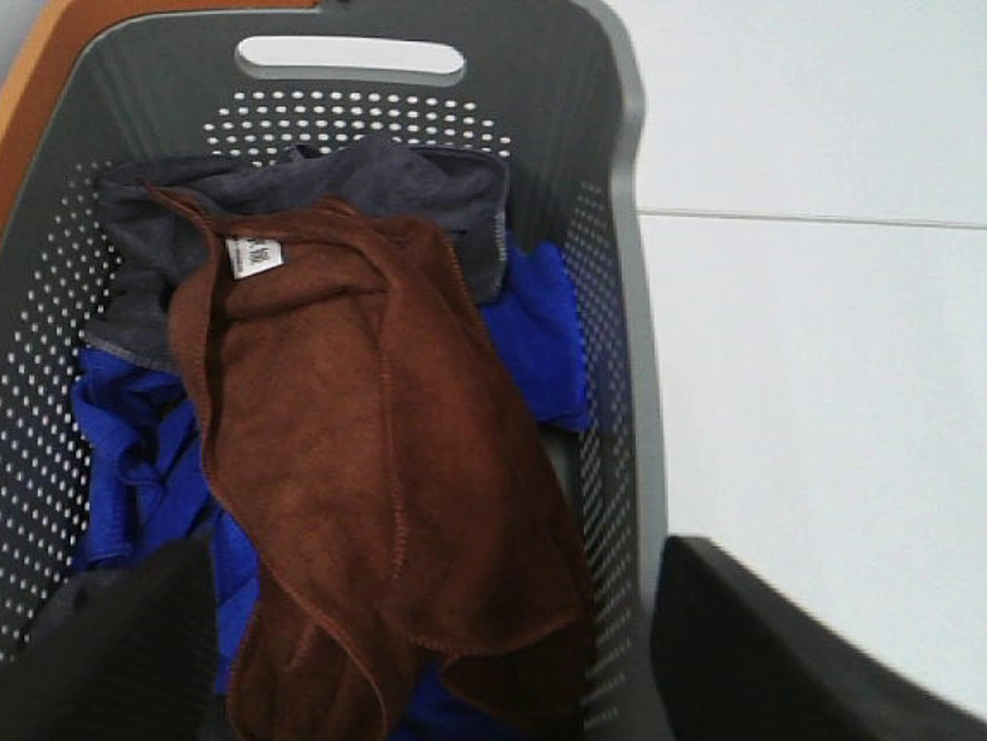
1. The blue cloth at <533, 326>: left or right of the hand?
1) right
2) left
1)
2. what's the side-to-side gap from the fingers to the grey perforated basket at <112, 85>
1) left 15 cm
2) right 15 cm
1)
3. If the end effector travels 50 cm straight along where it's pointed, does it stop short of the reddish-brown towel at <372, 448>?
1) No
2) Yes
1)
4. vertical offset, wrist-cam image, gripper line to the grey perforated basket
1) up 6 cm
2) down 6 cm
1)
